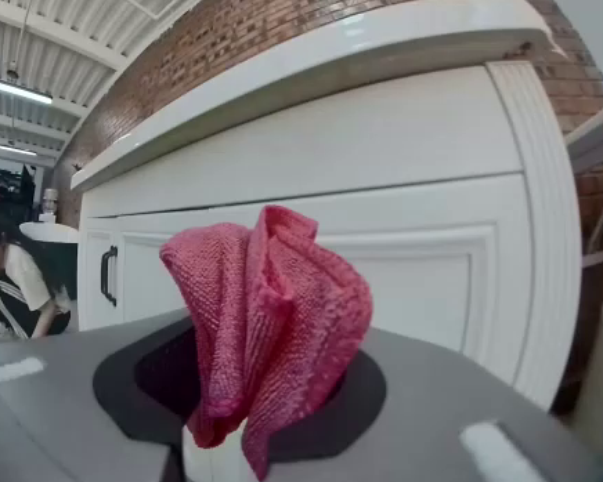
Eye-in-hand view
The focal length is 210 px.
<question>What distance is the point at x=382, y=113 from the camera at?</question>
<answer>156 millimetres</answer>
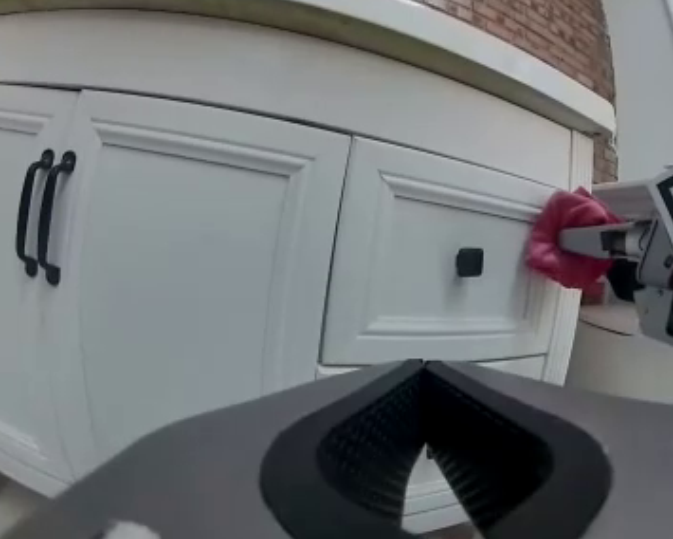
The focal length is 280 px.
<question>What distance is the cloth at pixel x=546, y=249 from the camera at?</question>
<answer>268 millimetres</answer>
